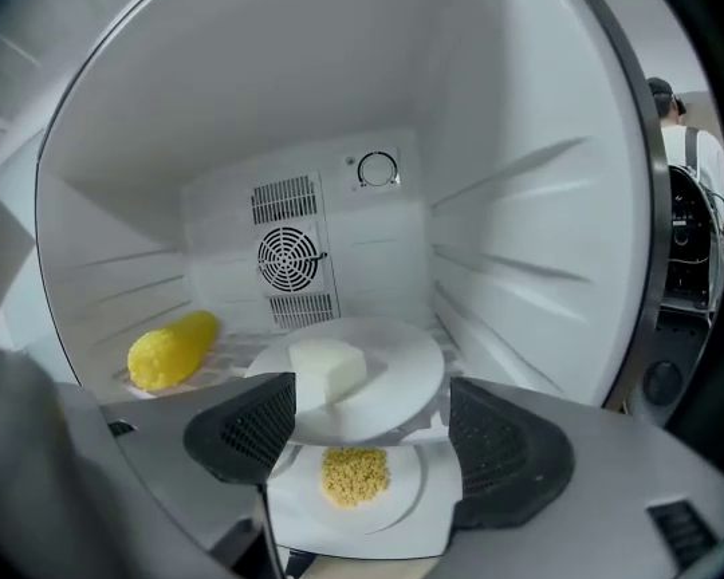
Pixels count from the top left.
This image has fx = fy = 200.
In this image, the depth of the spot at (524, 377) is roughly 72mm.
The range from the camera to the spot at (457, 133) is 101mm.
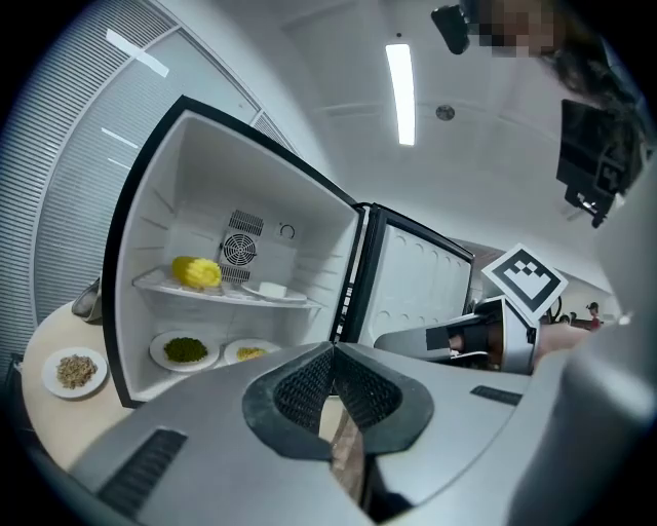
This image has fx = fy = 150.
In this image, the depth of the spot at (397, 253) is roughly 343mm.
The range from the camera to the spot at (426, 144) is 1762mm.
